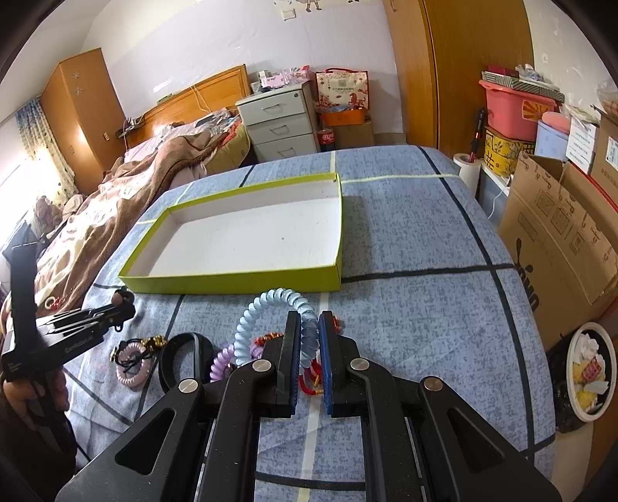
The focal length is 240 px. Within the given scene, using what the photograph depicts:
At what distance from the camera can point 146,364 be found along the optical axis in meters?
0.174

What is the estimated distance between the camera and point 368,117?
4.637ft

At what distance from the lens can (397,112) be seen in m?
1.417

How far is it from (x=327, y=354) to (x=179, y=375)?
16.1 centimetres

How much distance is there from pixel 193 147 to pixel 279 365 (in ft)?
4.483

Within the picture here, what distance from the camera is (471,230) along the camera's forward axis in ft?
0.666

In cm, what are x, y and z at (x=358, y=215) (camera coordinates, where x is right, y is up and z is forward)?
(5.7, 4.9, 25.9)

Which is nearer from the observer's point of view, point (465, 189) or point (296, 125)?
point (465, 189)

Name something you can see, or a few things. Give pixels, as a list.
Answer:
- curtain [37,143]
- wardrobe [83,116]

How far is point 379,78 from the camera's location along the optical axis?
125.2 centimetres

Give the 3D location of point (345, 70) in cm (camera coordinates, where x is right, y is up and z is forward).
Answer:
(25.5, 127.2, 120.8)

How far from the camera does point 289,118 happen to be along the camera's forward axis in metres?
1.177

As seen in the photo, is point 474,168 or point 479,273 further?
point 474,168

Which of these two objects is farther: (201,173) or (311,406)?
(201,173)

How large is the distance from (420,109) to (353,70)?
714 mm

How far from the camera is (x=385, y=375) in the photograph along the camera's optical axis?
6.7 centimetres

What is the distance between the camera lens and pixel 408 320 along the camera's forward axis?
0.533 feet

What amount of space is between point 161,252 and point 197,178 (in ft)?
2.387
